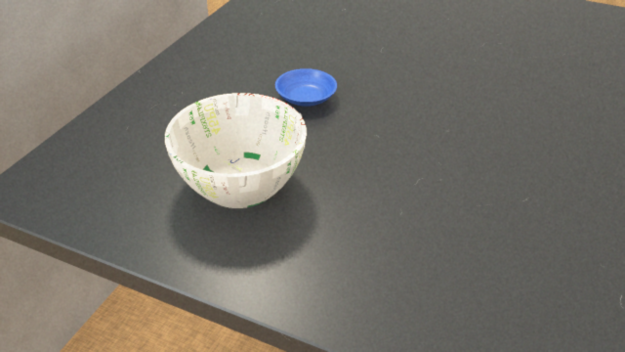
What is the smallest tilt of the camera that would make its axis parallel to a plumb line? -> 50 degrees
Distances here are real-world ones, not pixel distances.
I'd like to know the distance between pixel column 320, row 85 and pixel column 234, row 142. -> 18.3 cm
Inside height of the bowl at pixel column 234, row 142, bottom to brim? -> 7.0 cm
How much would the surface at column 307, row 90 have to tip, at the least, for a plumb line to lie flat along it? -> 89 degrees
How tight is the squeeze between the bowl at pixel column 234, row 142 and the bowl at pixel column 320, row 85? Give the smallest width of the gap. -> 8.7 cm
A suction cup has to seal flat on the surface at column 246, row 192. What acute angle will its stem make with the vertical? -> 71 degrees
